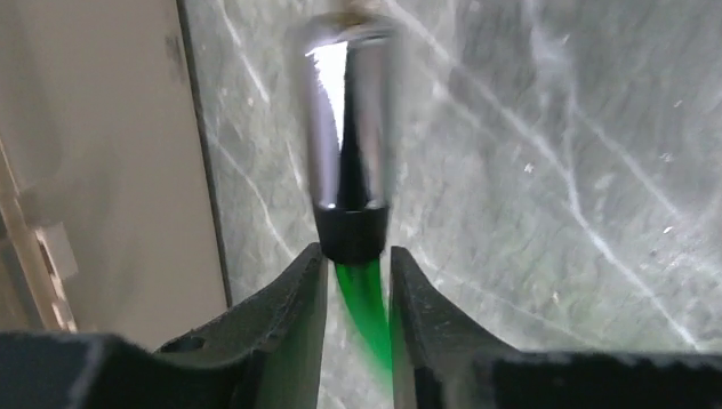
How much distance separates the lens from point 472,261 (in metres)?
0.23

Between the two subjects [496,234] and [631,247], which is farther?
[496,234]

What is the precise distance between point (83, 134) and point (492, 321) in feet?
0.64

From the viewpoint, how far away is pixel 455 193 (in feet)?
0.72

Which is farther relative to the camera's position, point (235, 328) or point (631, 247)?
point (631, 247)

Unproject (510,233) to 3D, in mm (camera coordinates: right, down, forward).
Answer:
(66, 13, 216)

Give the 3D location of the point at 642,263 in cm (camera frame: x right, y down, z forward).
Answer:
(11.5, 2.4, 19.6)

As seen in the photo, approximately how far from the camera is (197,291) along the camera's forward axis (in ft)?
0.92

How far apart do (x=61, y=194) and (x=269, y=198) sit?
0.341 ft

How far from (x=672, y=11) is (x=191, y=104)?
0.21 m

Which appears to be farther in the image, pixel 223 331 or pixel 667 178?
pixel 667 178

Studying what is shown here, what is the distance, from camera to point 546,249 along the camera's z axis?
211 millimetres

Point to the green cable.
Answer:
(368, 318)

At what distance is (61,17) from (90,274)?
98 mm

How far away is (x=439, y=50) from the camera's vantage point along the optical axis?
19.6 centimetres

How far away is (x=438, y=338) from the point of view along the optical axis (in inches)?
3.12

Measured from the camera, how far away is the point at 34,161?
174 millimetres

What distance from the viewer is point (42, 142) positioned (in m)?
0.18
